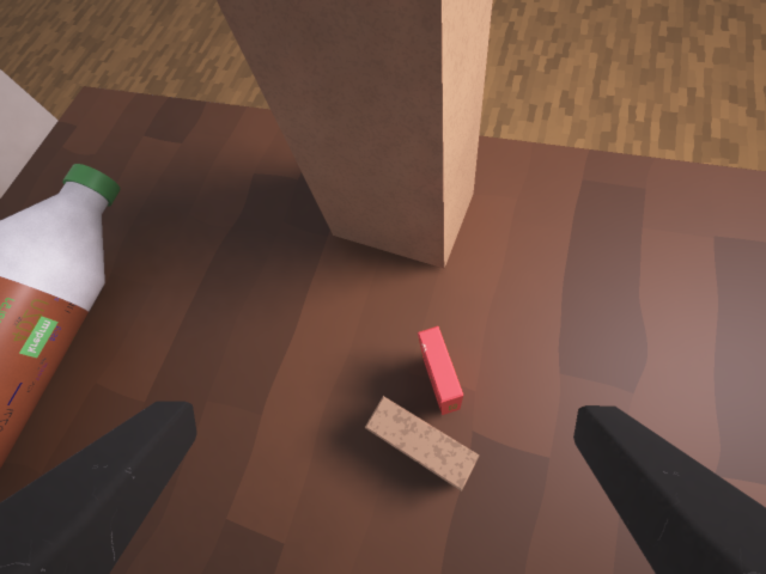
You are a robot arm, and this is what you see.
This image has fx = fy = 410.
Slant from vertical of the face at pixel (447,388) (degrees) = 90
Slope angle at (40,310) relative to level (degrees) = 71
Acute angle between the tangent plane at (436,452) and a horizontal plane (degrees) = 0
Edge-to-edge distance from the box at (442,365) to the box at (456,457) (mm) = 10
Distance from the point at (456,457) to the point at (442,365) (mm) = 41
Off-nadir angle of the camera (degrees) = 25
